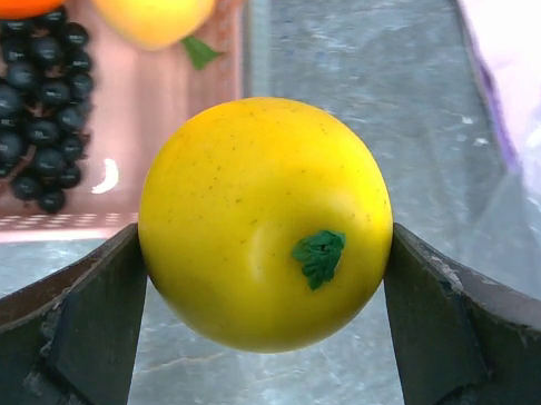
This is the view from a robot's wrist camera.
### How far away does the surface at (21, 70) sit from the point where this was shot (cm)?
25

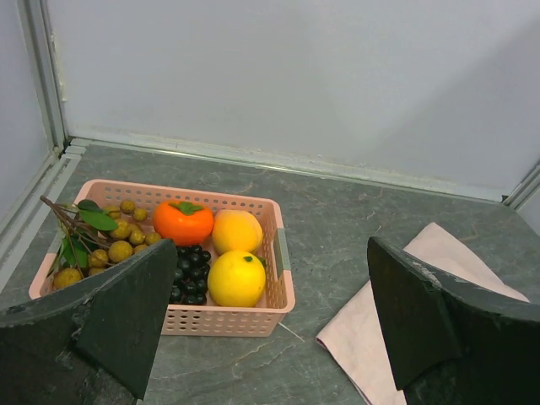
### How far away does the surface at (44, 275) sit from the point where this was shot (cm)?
36

